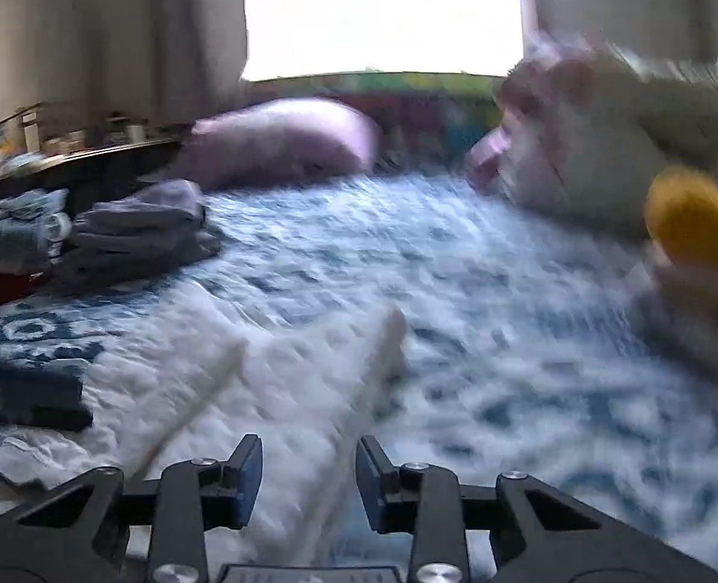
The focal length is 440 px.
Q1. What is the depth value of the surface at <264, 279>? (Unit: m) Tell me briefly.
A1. Depth: 0.52 metres.

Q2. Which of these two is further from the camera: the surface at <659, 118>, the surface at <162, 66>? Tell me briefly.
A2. The surface at <162, 66>, by depth.

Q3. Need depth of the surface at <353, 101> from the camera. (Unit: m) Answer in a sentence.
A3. That's 1.74 metres.

